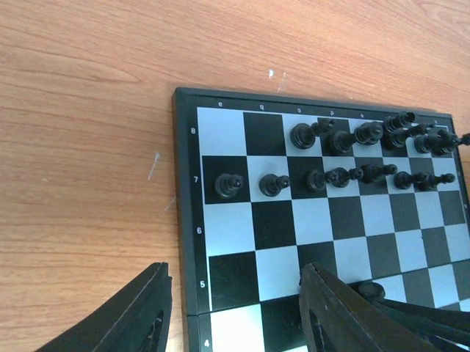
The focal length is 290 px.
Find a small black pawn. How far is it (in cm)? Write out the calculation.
Pixel: (272, 185)
Endpoints: (274, 174), (274, 196)
Span in the image = 196 - 174 = 22 px
True span ~ 1.4 cm
Distance from the camera = focal length * true span / span in the image = 290 * 1.4 / 22 = 18.5 cm
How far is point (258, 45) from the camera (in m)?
0.236
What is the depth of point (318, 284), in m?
0.077
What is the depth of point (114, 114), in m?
0.185
